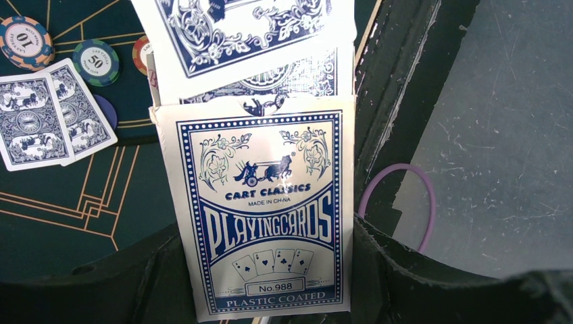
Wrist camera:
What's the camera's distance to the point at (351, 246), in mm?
Roughly 112 mm

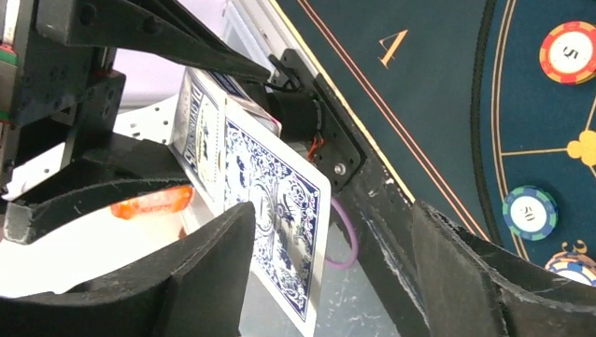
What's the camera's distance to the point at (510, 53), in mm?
Roughly 299 mm

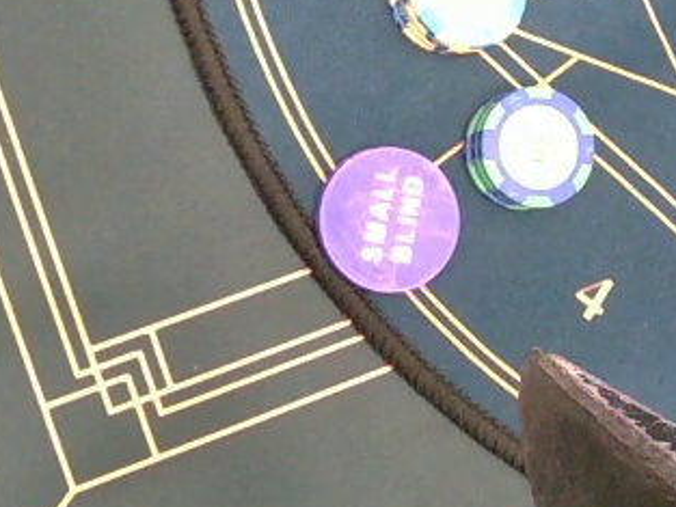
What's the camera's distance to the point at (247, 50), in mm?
Roughly 297 mm

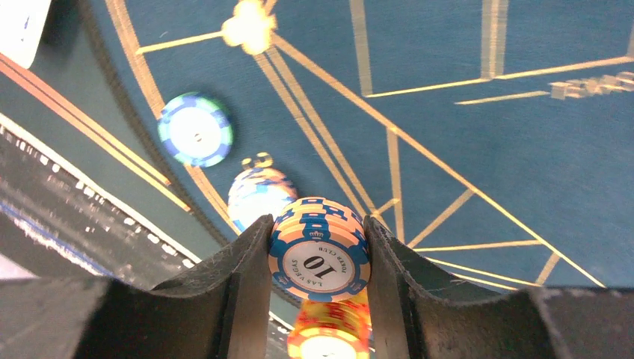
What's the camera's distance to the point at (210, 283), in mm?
Roughly 74 mm

